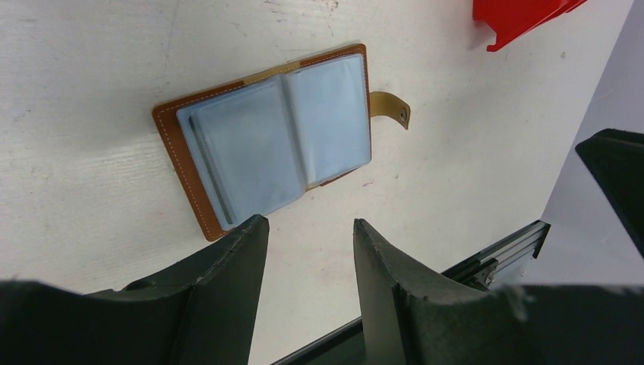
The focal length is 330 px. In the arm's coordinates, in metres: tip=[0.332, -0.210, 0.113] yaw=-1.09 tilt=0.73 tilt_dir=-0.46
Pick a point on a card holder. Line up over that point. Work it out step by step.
Card holder: pixel (266, 136)
Spot straight below the gripper: (232, 158)
Offset right in the image ≈ 0.026 m
Offset up in the image ≈ 0.010 m
Image right, in the arm's axes = (cos(yaw), sin(yaw)) = (cos(-1.09), sin(-1.09)) = (0.462, -0.887)
Image up, in the arm's axes = (-sin(yaw), cos(yaw)) = (0.887, 0.462)
Move = offset right × image right + offset up × image up = 0.026 × (0.462, -0.887) + 0.010 × (0.887, 0.462) = (0.021, -0.018) m
Goal = tip + move = (0.332, -0.210) + (0.021, -0.018) = (0.353, -0.228) m
Length of the move = √(0.021² + (-0.018)²) = 0.028 m
Lined up already (within 0.02 m)? 0.028 ≥ 0.02, so no
